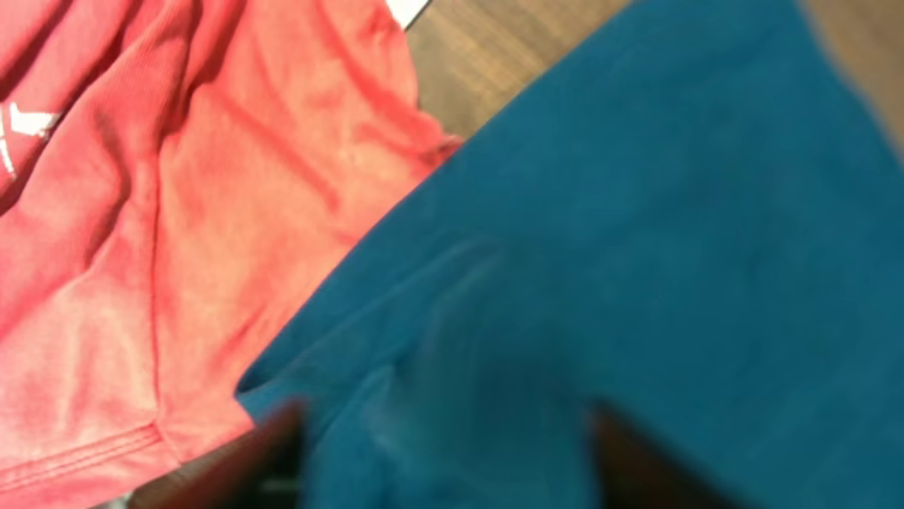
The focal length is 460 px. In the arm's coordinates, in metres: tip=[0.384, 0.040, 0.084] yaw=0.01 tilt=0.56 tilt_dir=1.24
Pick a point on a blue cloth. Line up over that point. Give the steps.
Blue cloth: pixel (639, 259)
Where the gripper would land: (404, 356)
Offset right in the picture ≈ 0.106 m
Offset up in the picture ≈ 0.040 m
Picture right, in the arm's axes = (cos(yaw), sin(yaw)) = (cos(0.01), sin(0.01)) = (1.000, 0.010)
Picture up, in the arm's axes = (-sin(yaw), cos(yaw)) = (-0.010, 1.000)
Move = offset right * picture right + offset up * picture up = 0.106 * (1.000, 0.010) + 0.040 * (-0.010, 1.000) = (0.106, 0.041) m
New position = tip + move = (0.384, 0.040) + (0.106, 0.041) = (0.490, 0.081) m
Length of the move = sqrt(0.106^2 + 0.041^2) = 0.114 m
Lined up to begin with (within 0.02 m)? 0.114 >= 0.02, so no
